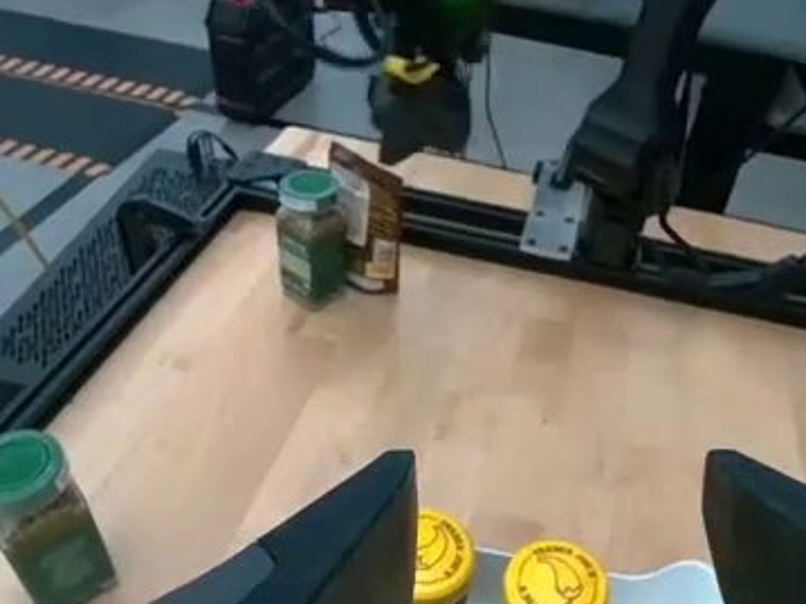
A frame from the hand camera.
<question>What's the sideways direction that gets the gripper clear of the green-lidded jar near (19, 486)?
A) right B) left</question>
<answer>A</answer>
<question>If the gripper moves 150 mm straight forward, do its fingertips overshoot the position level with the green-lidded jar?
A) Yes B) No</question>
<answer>B</answer>
